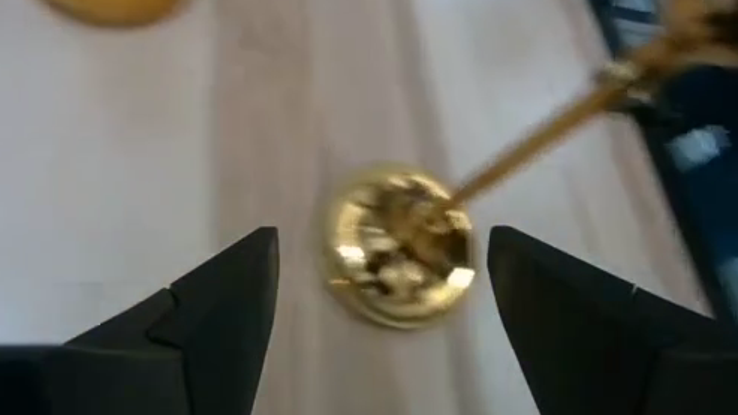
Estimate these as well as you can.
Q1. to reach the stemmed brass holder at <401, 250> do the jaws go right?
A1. Yes

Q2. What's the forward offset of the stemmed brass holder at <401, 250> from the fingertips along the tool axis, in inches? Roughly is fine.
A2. 3 inches in the pointing direction.

